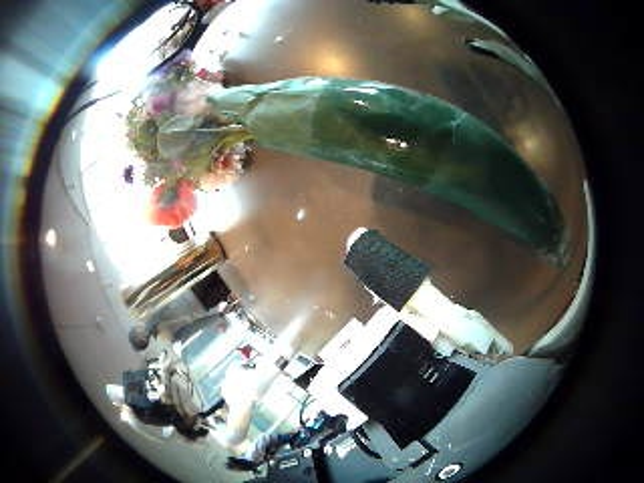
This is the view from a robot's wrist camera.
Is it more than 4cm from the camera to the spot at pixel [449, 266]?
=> Yes
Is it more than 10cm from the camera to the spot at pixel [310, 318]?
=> Yes
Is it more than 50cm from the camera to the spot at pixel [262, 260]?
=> No
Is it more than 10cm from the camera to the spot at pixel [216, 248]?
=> Yes
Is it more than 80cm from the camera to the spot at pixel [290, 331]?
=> No
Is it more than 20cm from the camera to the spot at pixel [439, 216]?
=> No
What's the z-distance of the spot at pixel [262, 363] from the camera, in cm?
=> 41.1cm
